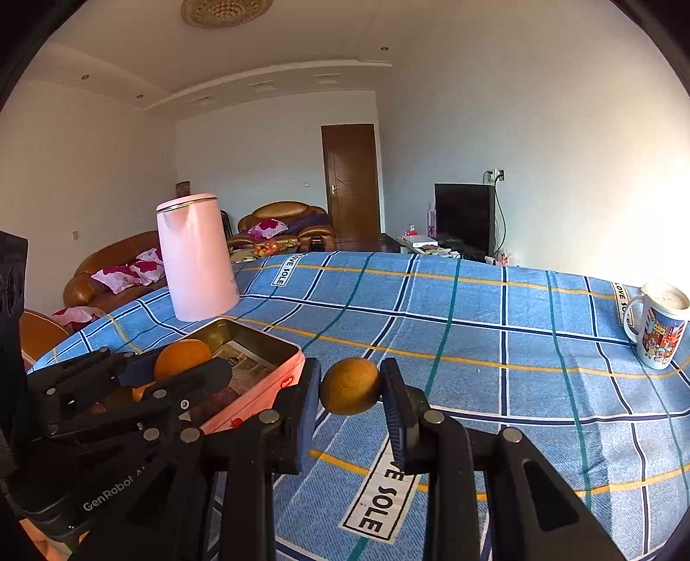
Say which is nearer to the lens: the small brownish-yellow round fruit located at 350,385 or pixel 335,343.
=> the small brownish-yellow round fruit located at 350,385
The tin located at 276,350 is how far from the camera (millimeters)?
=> 270 millimeters
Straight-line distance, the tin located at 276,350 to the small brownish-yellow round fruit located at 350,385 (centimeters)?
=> 18.4 centimeters
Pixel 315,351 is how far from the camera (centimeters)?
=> 31.3 centimeters
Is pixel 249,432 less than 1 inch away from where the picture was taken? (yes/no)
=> no
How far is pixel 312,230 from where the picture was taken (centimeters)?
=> 337.3 centimeters
